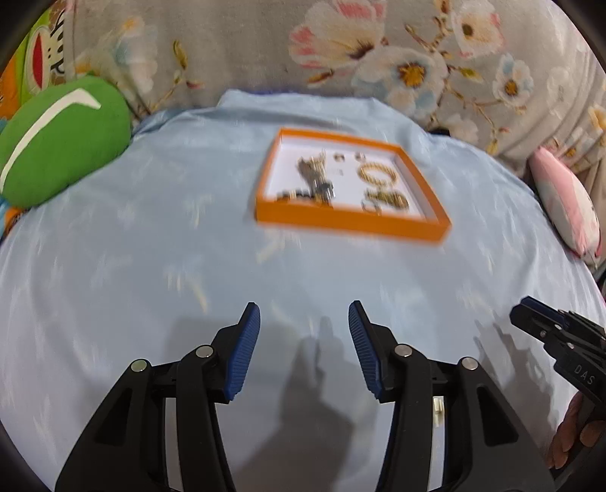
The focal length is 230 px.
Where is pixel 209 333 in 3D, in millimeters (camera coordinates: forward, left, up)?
(141, 63, -59)

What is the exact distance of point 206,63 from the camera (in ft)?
1.053

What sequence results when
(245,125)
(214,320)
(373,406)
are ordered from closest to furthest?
(373,406) → (214,320) → (245,125)

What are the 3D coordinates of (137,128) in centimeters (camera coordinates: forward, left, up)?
(37.5, 37.2, 26.4)

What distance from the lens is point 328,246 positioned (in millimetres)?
213

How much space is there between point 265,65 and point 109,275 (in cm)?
43.7

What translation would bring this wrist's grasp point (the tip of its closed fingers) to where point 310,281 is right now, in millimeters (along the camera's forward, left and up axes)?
(52, -6, 6)

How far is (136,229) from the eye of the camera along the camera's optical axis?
0.196 metres

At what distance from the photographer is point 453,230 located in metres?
0.256

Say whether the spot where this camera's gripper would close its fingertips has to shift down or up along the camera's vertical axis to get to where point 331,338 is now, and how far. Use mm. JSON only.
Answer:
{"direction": "down", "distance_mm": 29}

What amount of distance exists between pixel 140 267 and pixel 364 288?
0.634 ft

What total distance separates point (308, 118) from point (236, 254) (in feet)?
0.958

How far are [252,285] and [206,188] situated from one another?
0.147 meters

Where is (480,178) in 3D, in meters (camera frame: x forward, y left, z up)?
(0.363, -0.364, 0.138)

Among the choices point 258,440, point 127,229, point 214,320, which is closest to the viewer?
point 258,440

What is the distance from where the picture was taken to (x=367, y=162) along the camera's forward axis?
345 mm

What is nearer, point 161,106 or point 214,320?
point 214,320

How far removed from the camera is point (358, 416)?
111mm

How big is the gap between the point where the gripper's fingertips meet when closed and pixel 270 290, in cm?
4.8

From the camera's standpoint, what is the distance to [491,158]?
0.463m

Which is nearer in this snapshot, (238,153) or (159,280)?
(159,280)

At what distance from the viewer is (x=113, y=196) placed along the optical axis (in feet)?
0.741

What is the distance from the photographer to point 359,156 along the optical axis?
0.356 metres

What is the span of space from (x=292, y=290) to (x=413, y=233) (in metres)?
0.141

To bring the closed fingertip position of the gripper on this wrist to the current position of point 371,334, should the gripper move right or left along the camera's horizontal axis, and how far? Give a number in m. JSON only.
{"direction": "right", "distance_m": 0.028}

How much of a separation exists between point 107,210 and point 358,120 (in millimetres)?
433

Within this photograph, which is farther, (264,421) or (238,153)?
(238,153)
